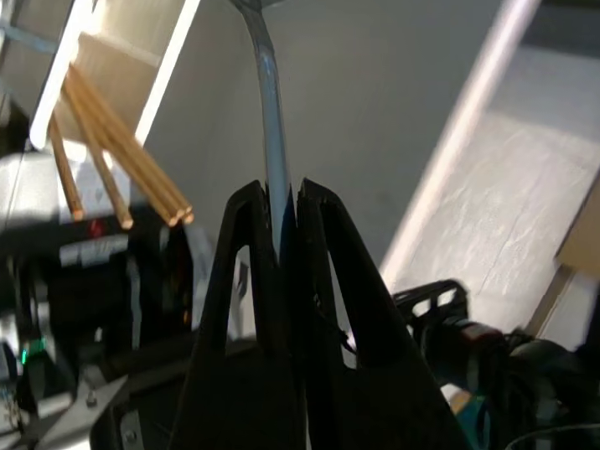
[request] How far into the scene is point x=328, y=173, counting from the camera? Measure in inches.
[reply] Roughly 12.1 inches from the viewpoint.
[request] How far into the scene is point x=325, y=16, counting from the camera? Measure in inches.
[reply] Roughly 12.8 inches from the viewpoint.
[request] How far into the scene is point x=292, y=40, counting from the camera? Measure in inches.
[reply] Roughly 13.4 inches from the viewpoint.
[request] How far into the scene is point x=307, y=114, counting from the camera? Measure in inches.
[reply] Roughly 12.7 inches from the viewpoint.
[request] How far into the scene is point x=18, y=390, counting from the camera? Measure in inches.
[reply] Roughly 32.7 inches from the viewpoint.
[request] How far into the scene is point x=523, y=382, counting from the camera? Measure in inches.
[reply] Roughly 21.9 inches from the viewpoint.
